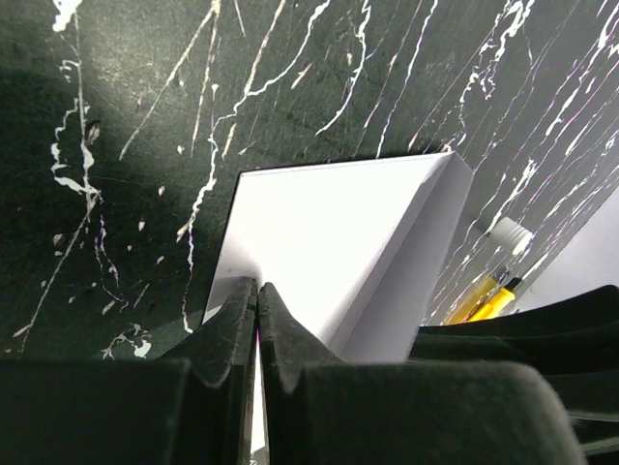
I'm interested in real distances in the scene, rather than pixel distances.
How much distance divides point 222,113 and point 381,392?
79mm

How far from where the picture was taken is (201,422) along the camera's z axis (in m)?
0.04

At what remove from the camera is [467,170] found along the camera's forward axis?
20.3 centimetres

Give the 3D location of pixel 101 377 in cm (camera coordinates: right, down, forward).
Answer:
(-1.6, 1.1, 3.1)

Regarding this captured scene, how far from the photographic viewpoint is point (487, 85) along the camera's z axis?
0.17m

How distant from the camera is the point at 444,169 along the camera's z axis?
200 millimetres

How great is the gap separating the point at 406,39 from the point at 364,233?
84 mm

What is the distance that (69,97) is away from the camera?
0.233 ft

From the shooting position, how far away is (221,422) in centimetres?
4.9

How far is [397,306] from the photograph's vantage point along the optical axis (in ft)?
0.75

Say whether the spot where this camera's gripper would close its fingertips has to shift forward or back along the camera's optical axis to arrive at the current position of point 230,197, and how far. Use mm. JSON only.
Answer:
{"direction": "back", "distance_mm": 32}

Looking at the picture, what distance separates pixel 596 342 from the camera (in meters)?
0.21

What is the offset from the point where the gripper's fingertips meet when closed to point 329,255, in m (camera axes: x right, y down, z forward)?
(0.027, -0.010, 0.029)

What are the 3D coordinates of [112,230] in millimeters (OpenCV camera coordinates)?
(-47, -1, 95)

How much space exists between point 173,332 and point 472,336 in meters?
0.16

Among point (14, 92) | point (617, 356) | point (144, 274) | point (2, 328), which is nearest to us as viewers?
point (14, 92)

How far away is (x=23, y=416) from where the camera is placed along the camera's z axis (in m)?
0.03

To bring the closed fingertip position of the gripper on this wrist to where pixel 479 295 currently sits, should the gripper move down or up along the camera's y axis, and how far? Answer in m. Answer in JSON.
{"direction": "down", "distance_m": 0.048}

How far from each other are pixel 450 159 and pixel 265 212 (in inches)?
4.11

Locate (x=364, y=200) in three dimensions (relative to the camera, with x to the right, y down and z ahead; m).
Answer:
(0.020, -0.012, 0.165)

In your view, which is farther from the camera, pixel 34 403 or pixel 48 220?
pixel 48 220

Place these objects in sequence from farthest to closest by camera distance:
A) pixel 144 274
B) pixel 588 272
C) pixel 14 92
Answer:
pixel 588 272, pixel 144 274, pixel 14 92

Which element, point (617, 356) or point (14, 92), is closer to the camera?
point (14, 92)

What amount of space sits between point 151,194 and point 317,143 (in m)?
0.05

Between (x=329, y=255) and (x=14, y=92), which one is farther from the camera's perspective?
(x=329, y=255)

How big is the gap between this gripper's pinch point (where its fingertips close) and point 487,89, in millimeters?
122
